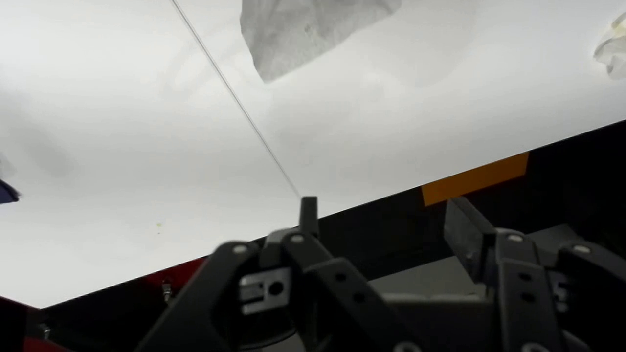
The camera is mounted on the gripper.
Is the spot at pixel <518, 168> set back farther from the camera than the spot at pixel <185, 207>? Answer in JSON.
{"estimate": true}
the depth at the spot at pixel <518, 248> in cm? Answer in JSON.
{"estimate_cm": 11.7}
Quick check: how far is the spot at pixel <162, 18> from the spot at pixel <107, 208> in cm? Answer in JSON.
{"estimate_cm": 41.5}
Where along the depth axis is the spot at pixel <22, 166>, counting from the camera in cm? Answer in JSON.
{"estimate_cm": 59.6}
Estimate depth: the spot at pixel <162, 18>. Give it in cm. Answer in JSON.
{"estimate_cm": 46.0}
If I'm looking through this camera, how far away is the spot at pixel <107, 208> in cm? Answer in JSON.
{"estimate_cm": 70.3}
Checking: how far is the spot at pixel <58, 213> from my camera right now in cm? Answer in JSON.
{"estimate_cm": 68.8}
